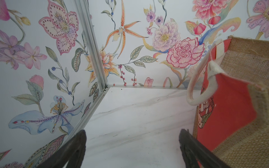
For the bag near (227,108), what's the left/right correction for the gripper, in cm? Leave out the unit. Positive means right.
+14
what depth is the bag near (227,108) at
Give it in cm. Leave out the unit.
14
